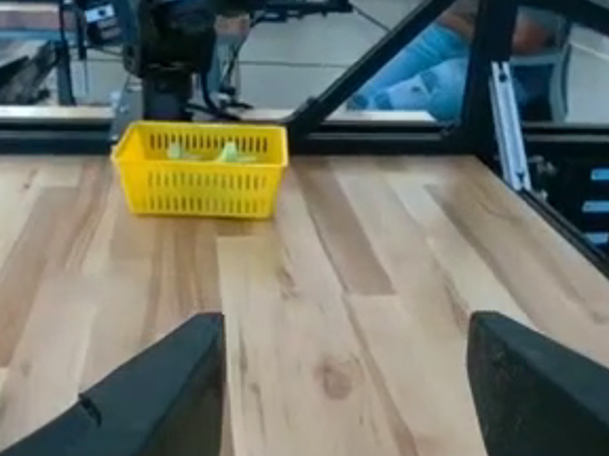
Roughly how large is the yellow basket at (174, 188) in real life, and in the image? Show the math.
Physical span ~ 14.3 cm
Edges: (116, 167), (281, 173)
Span in pixels = sqrt((281 - 116)**2 + (173 - 167)**2) = 165 px
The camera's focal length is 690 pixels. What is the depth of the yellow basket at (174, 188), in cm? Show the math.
Distance from the camera = focal length * physical span / span in pixels = 690 * 14.3 / 165 = 59.8 cm
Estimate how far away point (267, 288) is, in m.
0.52
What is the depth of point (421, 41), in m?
0.89
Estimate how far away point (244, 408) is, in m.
0.40
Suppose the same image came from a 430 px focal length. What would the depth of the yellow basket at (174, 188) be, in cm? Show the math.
Distance from the camera = focal length * physical span / span in pixels = 430 * 14.3 / 165 = 37.3 cm
